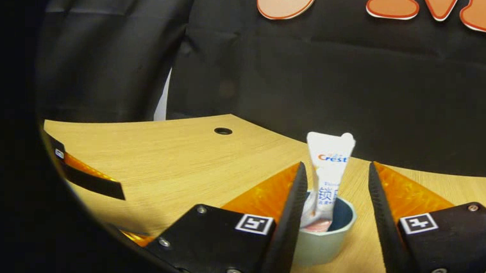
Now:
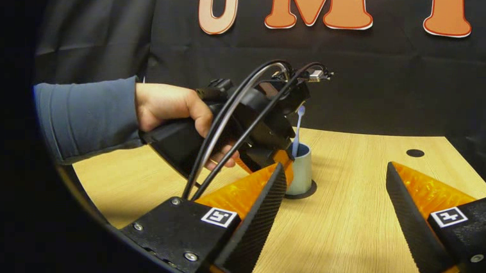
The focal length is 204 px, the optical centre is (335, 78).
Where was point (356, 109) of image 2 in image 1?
[481, 150]
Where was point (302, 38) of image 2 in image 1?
[422, 39]
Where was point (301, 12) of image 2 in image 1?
[427, 0]
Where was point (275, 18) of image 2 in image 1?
[384, 4]
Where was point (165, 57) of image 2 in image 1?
[203, 44]
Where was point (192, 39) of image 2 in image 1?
[243, 25]
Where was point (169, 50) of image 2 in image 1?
[209, 36]
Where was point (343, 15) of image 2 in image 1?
out of view
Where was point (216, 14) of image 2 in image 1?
out of view
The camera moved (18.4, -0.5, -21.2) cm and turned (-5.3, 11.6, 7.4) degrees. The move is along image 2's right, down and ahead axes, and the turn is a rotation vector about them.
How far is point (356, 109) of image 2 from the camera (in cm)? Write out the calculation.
In image 1: (481, 150)
Lens distortion: too large to triangulate
Depth ≈ 60.0 cm
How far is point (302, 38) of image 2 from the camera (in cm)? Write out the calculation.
In image 1: (422, 39)
Lens distortion: too large to triangulate
Depth ≈ 59.0 cm
